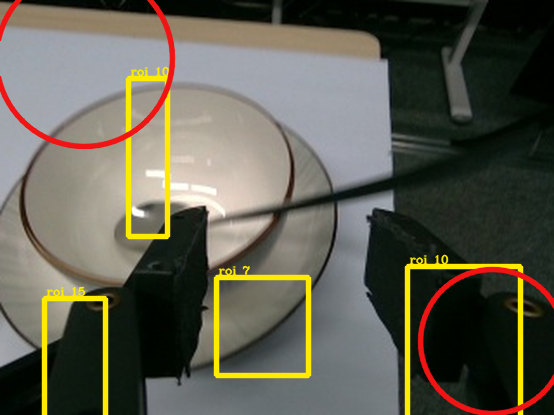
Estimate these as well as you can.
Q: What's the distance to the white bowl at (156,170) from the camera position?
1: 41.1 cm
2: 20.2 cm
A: 2: 20.2 cm
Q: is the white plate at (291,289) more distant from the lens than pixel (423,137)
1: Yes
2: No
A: 2: No
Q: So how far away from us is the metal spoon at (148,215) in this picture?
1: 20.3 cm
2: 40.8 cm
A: 1: 20.3 cm
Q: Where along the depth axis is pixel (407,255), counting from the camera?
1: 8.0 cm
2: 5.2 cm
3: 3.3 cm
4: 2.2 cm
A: 1: 8.0 cm
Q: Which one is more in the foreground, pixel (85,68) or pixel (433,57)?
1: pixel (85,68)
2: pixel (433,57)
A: 1: pixel (85,68)
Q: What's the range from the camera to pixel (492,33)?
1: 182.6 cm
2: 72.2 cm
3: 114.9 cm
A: 1: 182.6 cm
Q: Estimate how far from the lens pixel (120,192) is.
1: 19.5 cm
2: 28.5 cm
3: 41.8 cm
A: 1: 19.5 cm
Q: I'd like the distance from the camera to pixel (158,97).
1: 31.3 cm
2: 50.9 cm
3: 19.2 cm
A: 3: 19.2 cm
